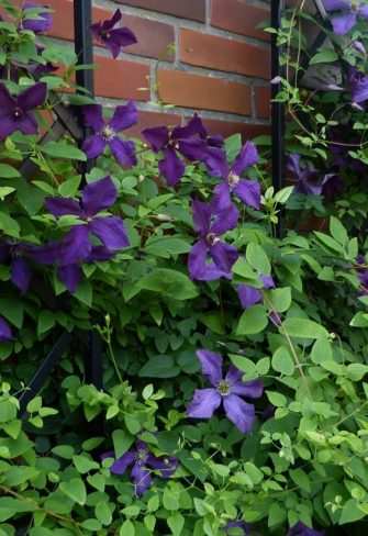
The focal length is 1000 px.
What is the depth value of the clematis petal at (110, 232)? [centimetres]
The clematis petal at (110, 232) has a depth from the camera of 143.9 centimetres.

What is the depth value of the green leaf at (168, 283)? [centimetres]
The green leaf at (168, 283) has a depth from the camera of 152.8 centimetres.

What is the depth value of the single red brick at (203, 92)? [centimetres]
The single red brick at (203, 92) has a depth from the camera of 188.7 centimetres.

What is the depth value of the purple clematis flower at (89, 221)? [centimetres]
The purple clematis flower at (89, 221) has a depth from the camera of 143.7 centimetres.

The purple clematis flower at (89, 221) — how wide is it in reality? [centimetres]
Width-wise, the purple clematis flower at (89, 221) comes in at 12.7 centimetres.

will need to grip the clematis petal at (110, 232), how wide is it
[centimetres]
A grasp on the clematis petal at (110, 232) requires a jaw opening of about 4.2 centimetres.

